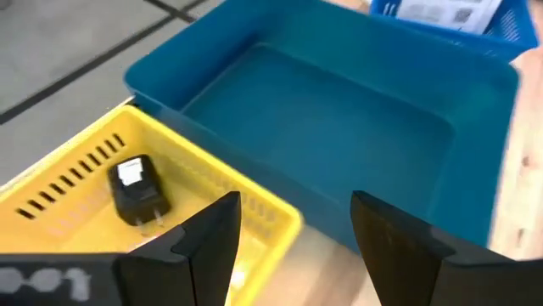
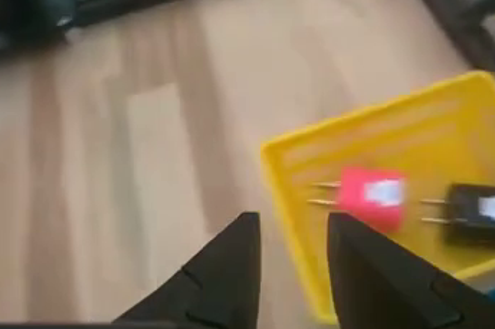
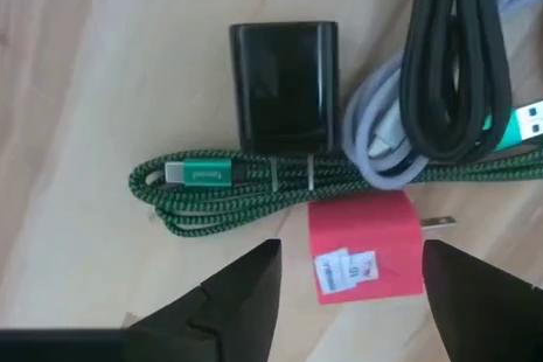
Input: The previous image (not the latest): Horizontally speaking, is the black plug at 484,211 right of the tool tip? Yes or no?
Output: Yes
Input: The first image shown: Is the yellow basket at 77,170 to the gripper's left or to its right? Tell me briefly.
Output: My answer: left.
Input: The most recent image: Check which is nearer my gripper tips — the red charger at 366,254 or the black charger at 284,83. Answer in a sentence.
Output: Closest is the red charger.
